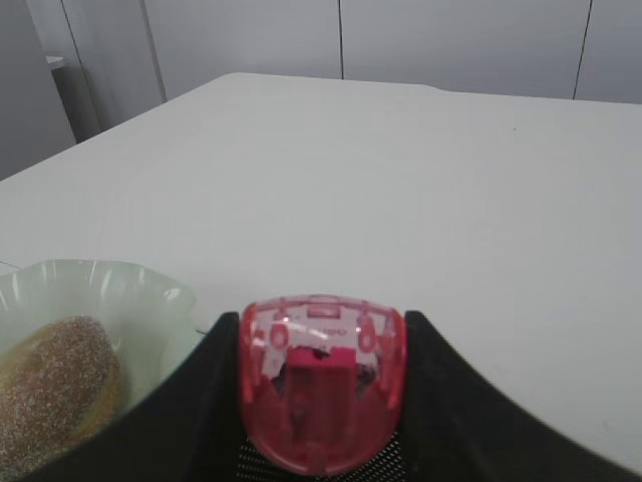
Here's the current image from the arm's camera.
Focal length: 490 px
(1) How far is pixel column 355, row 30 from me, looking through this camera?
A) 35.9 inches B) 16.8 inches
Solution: A) 35.9 inches
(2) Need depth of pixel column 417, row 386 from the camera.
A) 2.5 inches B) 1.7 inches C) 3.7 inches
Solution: C) 3.7 inches
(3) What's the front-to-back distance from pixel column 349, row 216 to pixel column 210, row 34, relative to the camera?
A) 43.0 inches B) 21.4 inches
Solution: B) 21.4 inches
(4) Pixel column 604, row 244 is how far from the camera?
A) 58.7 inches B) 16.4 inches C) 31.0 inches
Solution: B) 16.4 inches
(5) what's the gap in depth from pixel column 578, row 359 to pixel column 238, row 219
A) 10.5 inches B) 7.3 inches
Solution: B) 7.3 inches
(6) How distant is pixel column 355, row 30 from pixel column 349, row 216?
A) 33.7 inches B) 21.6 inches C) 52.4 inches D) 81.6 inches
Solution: B) 21.6 inches
